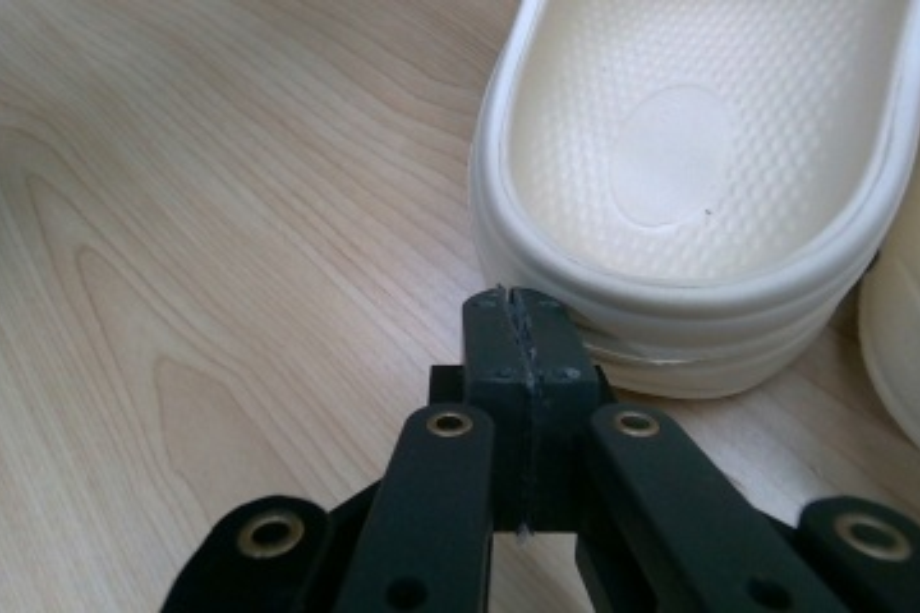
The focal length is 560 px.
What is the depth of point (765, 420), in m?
0.125
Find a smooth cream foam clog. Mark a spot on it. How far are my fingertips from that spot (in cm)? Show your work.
Where the fingertips would meet: at (507, 338), depth: about 11.2 cm
Smooth cream foam clog: at (696, 297), depth: about 9.3 cm
Forward = object depth - fingertip depth = 9.3 - 11.2 = -1.9 cm
Right of the fingertips: about 3.0 cm
Down from the fingertips: about -0.8 cm
Distance = sqrt(forward^2 + right^2 + down^2) = sqrt((-1.9)^2 + 3.0^2 + (-0.8)^2) = 3.6 cm
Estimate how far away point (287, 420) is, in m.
0.143
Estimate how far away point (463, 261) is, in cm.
15.8
